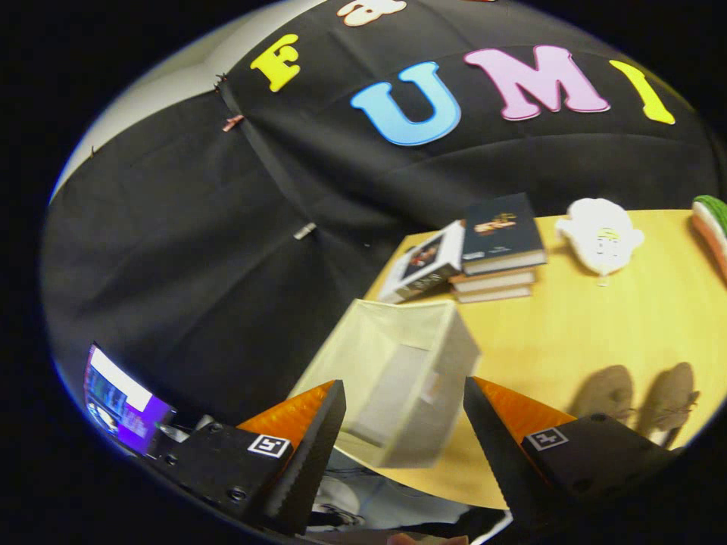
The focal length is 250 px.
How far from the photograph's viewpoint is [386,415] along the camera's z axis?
383 mm

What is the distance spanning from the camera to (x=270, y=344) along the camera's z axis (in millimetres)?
905

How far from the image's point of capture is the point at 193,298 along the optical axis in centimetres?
75.8

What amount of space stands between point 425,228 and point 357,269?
1.292 ft

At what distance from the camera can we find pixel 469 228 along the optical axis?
1.733 ft

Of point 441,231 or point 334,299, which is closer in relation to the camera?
point 441,231

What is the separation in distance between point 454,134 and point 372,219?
527 mm

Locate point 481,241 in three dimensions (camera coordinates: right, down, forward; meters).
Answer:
(0.236, -0.074, 0.461)

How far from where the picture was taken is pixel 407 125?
2.192ft

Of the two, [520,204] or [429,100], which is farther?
[429,100]

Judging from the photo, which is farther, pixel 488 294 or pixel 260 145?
pixel 260 145

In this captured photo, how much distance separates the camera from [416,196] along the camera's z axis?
851 millimetres

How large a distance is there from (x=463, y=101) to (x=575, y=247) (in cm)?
56.8

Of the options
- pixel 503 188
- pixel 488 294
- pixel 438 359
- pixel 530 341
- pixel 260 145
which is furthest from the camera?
pixel 260 145

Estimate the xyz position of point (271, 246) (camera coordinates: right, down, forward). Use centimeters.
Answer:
(-39.2, -12.7, 99.9)

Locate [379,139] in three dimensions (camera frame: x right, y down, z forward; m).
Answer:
(0.033, -0.531, 0.753)

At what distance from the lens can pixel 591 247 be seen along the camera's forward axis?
319 millimetres

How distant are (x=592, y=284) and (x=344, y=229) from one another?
3.175 ft

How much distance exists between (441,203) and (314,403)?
856 mm

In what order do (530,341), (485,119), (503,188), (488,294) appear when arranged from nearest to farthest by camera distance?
(530,341) → (488,294) → (485,119) → (503,188)

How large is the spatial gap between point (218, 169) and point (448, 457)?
1.264m

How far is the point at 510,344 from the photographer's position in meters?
0.369

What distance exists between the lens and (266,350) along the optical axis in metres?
0.887
